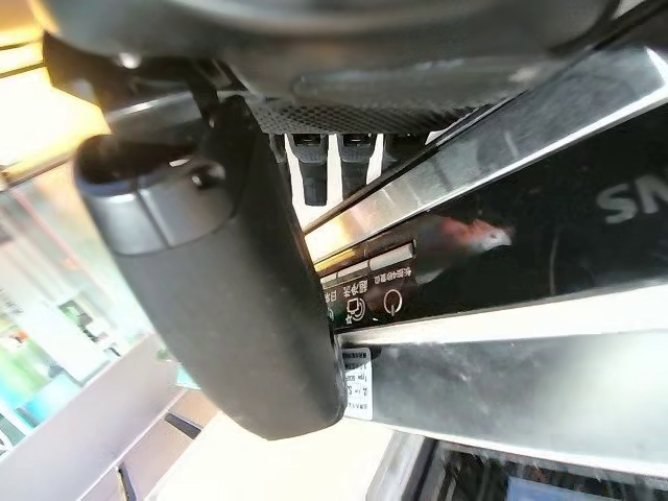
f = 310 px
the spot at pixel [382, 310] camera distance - 9.9 cm
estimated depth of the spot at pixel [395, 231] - 10.1 cm
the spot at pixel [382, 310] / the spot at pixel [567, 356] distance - 4.8 cm
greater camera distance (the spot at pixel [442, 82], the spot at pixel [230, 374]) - the spot at pixel [230, 374]
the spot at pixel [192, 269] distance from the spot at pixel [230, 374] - 3.2 cm
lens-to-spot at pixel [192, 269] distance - 5.7 cm
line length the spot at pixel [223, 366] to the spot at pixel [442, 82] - 7.4 cm
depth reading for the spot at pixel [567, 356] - 6.1 cm
